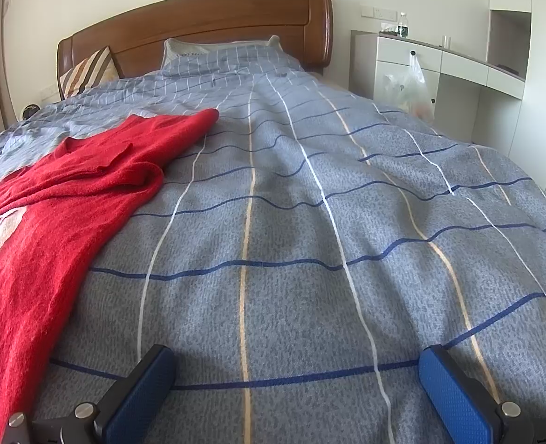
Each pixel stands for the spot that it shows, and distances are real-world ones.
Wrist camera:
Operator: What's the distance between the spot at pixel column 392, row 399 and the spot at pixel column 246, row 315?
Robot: 5.9 centimetres.
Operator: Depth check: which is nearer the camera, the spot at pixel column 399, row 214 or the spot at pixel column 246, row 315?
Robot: The spot at pixel column 246, row 315.
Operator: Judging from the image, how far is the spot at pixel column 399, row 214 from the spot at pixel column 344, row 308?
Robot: 6.1 centimetres.
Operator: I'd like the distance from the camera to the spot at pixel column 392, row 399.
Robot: 7.3 centimetres.
